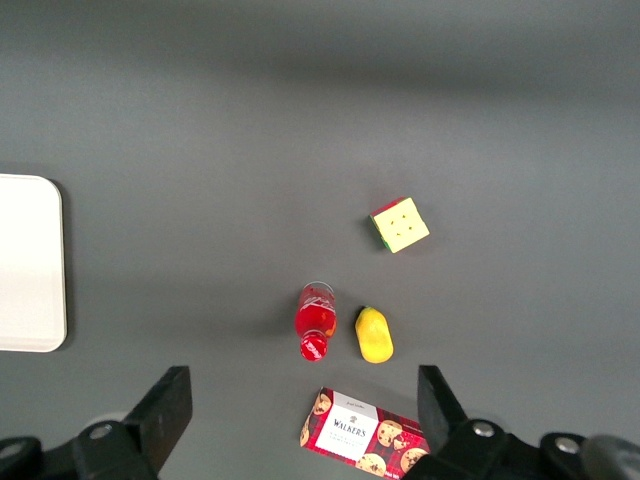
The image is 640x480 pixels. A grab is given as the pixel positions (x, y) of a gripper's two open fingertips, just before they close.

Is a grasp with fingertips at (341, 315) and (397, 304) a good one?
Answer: No

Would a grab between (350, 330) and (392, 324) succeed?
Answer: Yes

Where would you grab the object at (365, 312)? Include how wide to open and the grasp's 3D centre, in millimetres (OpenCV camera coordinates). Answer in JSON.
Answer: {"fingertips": [[350, 337], [394, 327]], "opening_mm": 67, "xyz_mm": [72, 138, 574]}

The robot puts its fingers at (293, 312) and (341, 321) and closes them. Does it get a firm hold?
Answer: No

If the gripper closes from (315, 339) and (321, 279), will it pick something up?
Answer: No

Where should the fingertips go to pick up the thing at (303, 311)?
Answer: [[291, 328], [338, 336]]

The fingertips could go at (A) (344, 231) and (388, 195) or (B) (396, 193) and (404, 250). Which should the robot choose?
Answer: B

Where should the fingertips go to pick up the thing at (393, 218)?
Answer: [[372, 237], [420, 210]]

